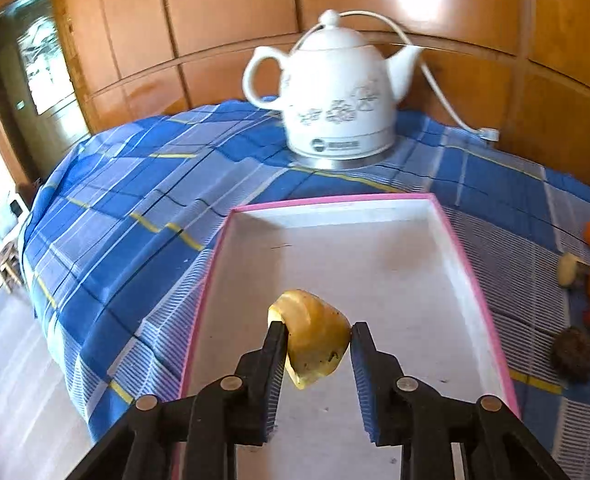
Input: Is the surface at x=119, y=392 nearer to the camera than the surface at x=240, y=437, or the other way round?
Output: The surface at x=240, y=437
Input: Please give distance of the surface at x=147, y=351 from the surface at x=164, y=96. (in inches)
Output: 30.8 inches
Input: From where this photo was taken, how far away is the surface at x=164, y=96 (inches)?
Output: 27.7 inches
